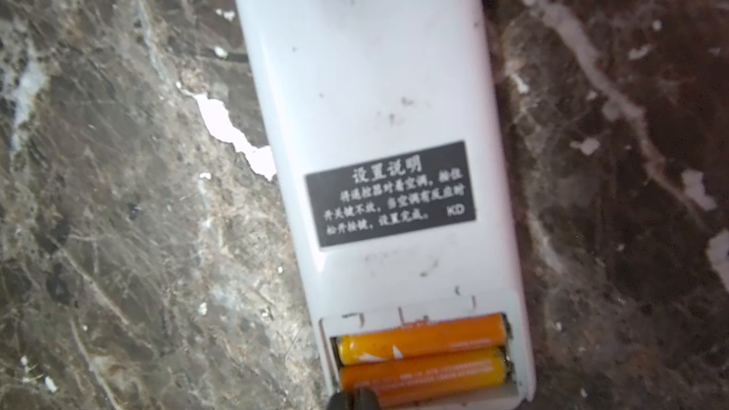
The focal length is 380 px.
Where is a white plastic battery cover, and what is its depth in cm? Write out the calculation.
Pixel: (366, 48)
Edges: (277, 173), (500, 139)
Apparent size = sqrt((500 - 277)**2 + (173 - 139)**2) = 226 px
Real size ~ 5.1 cm
Depth = focal length * real size / apparent size = 380 * 5.1 / 226 = 8.6 cm
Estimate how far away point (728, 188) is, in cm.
9.4
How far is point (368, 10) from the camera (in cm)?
8.1
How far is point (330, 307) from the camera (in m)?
0.093
